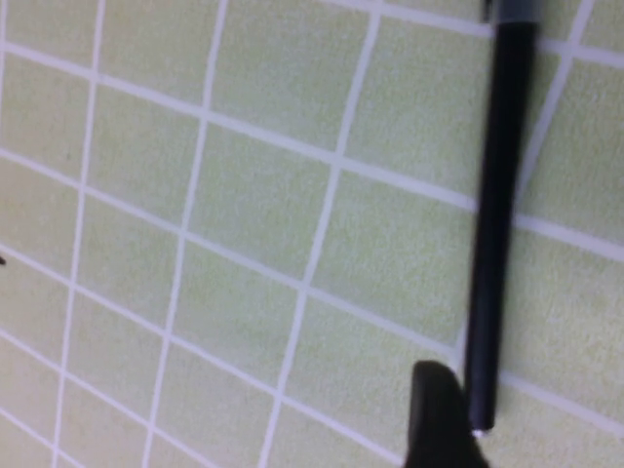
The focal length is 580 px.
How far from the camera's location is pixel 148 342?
0.669 ft

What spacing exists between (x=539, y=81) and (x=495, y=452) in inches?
3.74

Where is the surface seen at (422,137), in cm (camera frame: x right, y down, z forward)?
(3.0, -2.6, 14.8)

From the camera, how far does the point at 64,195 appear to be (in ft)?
0.673

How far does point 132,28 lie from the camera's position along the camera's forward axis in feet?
0.590

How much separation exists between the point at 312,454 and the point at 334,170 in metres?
0.090

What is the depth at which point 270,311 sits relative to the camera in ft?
0.588

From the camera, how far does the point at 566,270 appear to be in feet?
0.455

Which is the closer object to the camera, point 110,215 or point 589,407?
point 589,407

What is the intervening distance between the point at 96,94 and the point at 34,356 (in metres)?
0.108

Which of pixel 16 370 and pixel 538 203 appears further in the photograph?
pixel 16 370

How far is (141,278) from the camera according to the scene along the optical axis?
200 millimetres

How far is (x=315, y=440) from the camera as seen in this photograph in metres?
0.182

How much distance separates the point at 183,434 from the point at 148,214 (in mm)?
78

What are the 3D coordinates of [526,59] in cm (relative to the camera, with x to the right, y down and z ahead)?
(4.9, -4.0, 13.0)

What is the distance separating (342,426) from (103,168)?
0.114 meters

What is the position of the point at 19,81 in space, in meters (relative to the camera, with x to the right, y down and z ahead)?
(-0.097, -0.054, 0.202)

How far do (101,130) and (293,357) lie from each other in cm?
9.7

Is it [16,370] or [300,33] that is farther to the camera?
[16,370]

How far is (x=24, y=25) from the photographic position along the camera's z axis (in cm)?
19.5

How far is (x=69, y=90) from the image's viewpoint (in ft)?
0.636
